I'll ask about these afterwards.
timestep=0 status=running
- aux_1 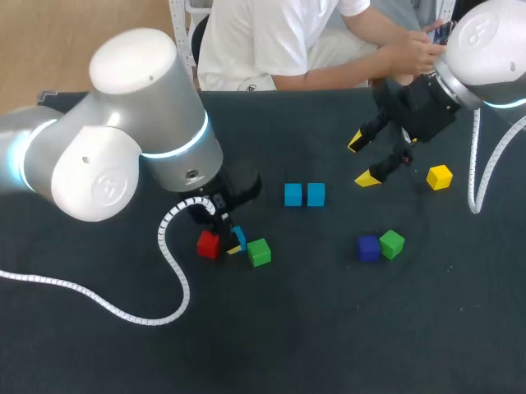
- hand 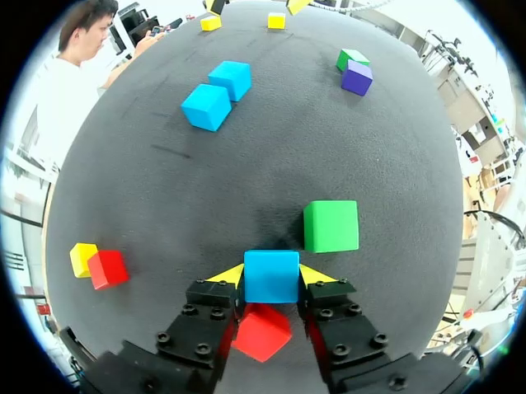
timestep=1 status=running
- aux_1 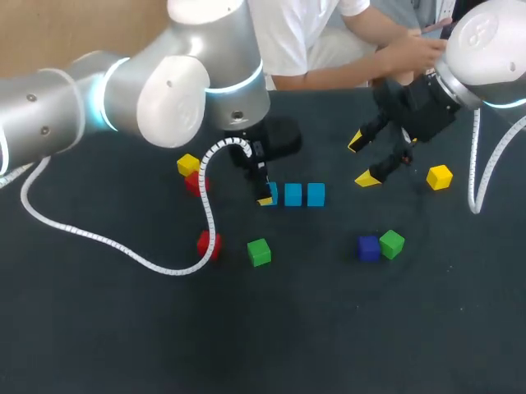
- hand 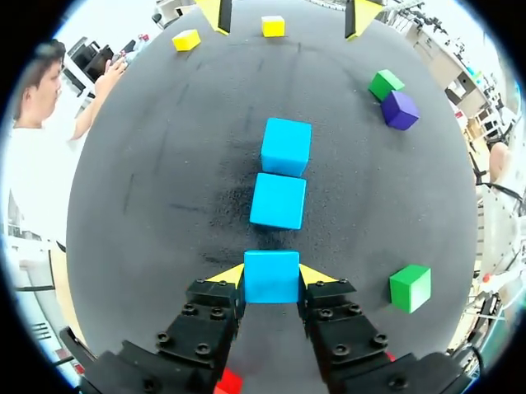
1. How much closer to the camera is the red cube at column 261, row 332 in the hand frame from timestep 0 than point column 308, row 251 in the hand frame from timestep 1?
43 millimetres.
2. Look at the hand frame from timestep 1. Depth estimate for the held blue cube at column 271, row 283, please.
Approximately 88 millimetres.
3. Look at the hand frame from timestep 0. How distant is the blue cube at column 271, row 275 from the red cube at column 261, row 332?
Approximately 37 millimetres.
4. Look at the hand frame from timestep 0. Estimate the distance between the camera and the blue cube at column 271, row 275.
Approximately 90 millimetres.
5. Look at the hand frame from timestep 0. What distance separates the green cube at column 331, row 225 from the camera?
Approximately 95 millimetres.
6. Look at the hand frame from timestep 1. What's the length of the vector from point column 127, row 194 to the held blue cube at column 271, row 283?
Approximately 160 millimetres.
